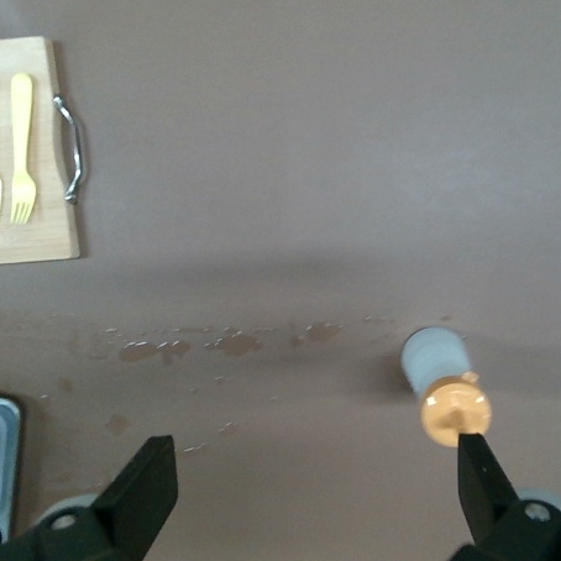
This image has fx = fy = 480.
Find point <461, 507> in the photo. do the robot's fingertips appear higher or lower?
higher

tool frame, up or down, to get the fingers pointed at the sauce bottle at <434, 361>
down

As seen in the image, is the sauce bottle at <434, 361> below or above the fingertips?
above

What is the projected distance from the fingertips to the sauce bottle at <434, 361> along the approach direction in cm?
26.3

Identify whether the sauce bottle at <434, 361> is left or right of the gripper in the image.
right

